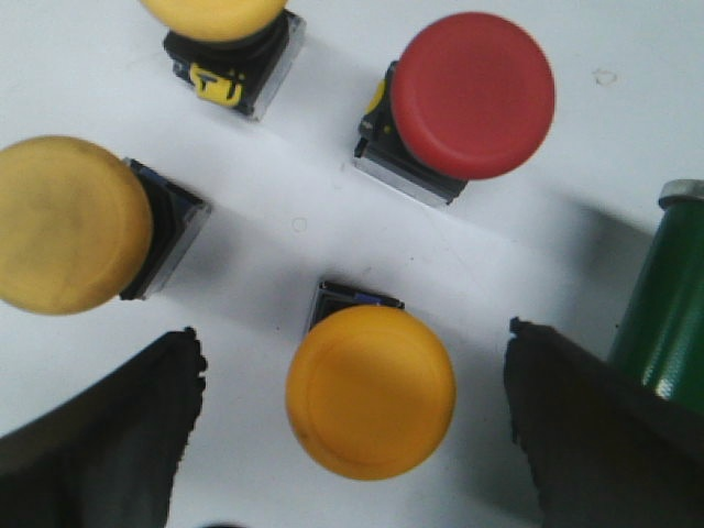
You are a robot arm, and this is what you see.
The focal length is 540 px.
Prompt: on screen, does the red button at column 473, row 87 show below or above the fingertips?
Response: above

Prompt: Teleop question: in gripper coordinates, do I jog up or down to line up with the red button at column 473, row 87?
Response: up

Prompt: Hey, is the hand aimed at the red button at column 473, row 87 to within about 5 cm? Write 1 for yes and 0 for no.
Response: 0

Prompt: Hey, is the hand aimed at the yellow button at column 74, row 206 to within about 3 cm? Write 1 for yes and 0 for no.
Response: 0

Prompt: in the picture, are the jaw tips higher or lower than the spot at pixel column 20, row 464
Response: higher

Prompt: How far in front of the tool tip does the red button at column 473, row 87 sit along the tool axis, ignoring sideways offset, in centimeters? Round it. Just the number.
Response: 3

